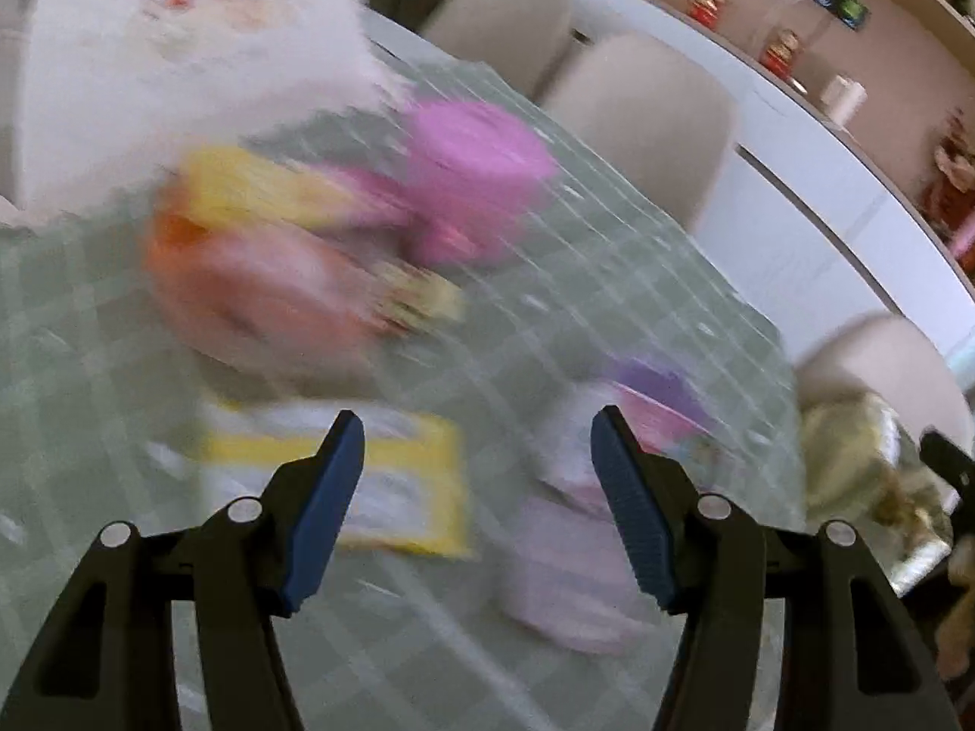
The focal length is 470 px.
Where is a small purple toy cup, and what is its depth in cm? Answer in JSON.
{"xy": [481, 170], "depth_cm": 24.6}
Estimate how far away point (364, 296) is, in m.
0.203
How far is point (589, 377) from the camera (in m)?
0.295
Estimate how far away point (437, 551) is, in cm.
18.8
